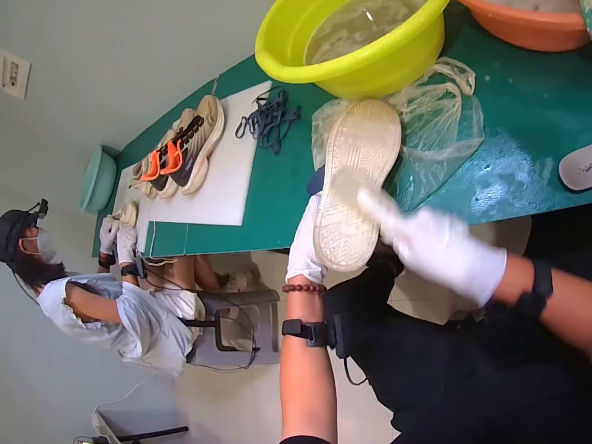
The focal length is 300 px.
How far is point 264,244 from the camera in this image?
59.7 cm

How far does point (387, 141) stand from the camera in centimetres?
41.7

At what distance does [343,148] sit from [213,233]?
1.349 feet

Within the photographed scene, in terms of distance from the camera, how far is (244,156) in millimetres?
674

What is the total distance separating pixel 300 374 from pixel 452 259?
24.7cm

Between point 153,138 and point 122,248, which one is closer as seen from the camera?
point 122,248

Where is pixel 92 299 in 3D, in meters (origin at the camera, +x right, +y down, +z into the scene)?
(-0.684, 0.268, 0.789)

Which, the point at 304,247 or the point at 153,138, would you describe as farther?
the point at 153,138

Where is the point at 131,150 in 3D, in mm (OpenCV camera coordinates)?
(-787, -307, 1206)

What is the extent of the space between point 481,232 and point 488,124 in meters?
0.69

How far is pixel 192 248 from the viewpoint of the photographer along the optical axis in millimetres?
740

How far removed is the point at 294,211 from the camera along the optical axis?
55.7 cm

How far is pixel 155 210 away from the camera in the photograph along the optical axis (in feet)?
2.95

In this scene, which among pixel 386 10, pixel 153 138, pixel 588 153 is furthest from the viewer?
pixel 153 138

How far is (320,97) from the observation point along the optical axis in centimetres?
57.9

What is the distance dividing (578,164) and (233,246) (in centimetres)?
66.5

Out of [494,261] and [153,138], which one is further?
[153,138]

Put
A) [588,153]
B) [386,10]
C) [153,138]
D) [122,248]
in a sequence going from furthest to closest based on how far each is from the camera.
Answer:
[153,138]
[122,248]
[386,10]
[588,153]

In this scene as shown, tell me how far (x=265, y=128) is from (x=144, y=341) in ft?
2.55

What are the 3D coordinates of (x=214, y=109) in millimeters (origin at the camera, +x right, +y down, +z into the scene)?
(-230, -296, 739)

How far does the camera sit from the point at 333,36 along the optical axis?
1.753 ft

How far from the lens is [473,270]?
0.28 meters

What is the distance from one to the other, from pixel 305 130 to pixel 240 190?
0.20 m
